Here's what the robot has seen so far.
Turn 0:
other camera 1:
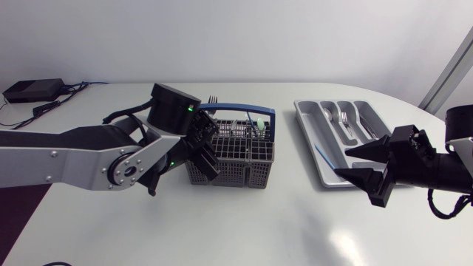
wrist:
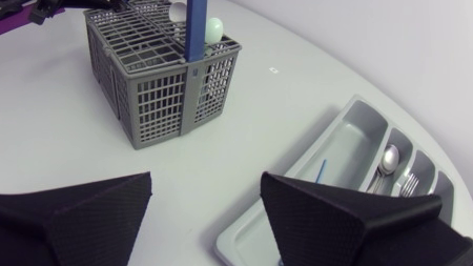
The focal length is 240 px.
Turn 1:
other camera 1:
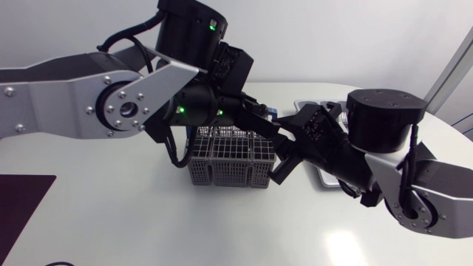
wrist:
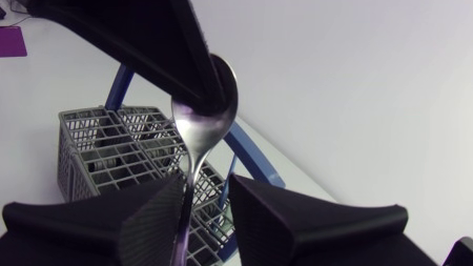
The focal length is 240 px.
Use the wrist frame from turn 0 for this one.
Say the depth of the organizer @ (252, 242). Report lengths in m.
approximately 0.238 m
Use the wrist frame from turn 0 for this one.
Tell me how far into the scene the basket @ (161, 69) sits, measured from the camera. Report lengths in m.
approximately 0.210 m
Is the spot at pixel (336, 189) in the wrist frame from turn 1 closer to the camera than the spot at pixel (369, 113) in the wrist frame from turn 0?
no
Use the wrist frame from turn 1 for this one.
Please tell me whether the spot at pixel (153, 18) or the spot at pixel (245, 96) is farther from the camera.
the spot at pixel (245, 96)
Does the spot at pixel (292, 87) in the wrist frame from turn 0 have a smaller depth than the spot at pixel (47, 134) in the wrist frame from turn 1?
no
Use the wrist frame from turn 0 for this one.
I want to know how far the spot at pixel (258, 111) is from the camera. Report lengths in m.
approximately 0.392 m
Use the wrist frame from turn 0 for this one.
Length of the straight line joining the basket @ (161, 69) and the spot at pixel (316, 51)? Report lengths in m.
approximately 0.544 m
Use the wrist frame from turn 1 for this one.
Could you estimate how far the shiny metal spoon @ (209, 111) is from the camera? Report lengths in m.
approximately 0.106 m
